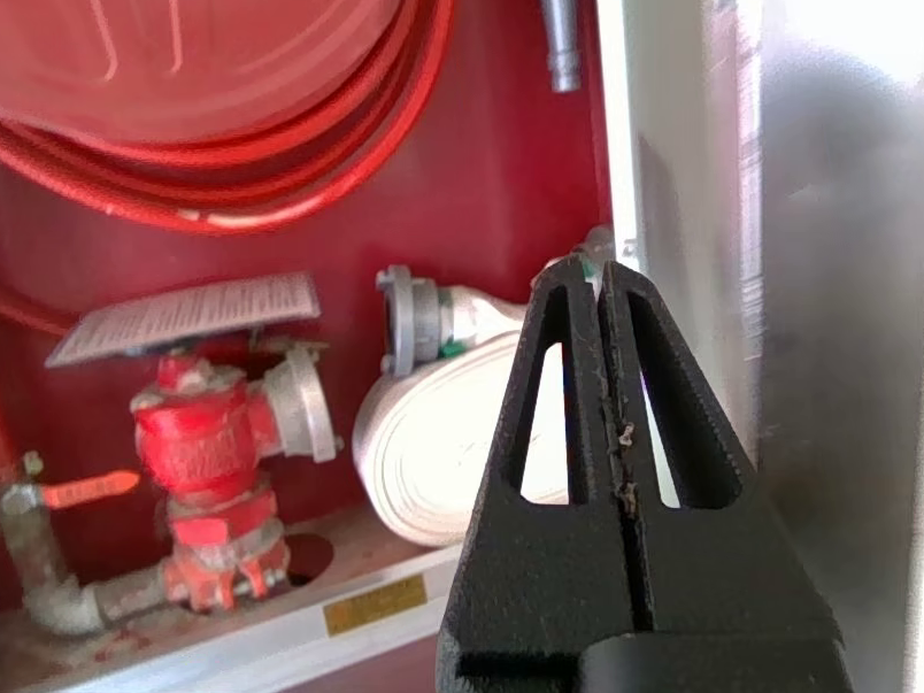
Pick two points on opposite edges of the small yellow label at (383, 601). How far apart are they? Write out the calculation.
Real span ≈ 9.2 cm
Endpoints: (325, 622), (424, 588)
Span in the image = sqrt((424 - 325)^2 + (622 - 588)^2) = 105 px
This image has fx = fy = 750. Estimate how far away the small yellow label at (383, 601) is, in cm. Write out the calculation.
Depth = focal length * real span / span in the image = 750 * 9.2 / 105 = 65.7 cm
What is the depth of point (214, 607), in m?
0.675
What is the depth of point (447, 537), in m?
0.711
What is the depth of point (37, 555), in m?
0.634
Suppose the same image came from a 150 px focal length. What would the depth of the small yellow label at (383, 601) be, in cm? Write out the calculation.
Depth = focal length * real span / span in the image = 150 * 9.2 / 105 = 13.1 cm
